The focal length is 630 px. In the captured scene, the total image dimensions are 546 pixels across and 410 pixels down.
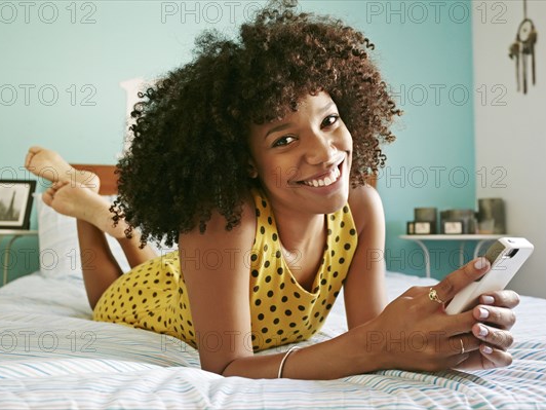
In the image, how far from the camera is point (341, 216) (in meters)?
1.23

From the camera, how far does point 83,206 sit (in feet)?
6.37

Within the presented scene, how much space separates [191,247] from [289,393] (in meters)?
0.42

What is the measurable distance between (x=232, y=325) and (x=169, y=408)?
0.36 metres

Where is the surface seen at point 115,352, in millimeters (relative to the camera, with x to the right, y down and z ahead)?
(-258, 242, 1030)

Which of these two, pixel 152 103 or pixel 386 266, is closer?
pixel 152 103

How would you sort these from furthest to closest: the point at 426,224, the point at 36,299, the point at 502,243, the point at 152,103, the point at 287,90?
the point at 426,224 → the point at 36,299 → the point at 152,103 → the point at 287,90 → the point at 502,243

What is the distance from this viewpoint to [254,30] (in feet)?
3.64

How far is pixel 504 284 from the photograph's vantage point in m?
0.79

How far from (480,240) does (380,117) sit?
2.33 m

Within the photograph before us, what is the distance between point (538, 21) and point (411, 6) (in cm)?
88

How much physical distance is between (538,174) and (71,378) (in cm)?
284

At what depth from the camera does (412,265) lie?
365 centimetres

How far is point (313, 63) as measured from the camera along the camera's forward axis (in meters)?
1.10

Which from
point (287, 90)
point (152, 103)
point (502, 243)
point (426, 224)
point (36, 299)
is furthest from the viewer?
point (426, 224)

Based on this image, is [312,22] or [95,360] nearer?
[95,360]

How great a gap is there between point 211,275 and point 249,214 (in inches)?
5.8

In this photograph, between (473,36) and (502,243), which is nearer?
(502,243)

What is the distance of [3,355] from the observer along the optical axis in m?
0.96

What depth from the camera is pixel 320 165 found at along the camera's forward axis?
102cm

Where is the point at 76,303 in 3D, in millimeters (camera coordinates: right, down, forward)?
(-631, 316, 2018)

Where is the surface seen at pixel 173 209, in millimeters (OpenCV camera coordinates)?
(-169, 7, 1072)

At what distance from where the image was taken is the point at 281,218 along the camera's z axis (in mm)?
1142
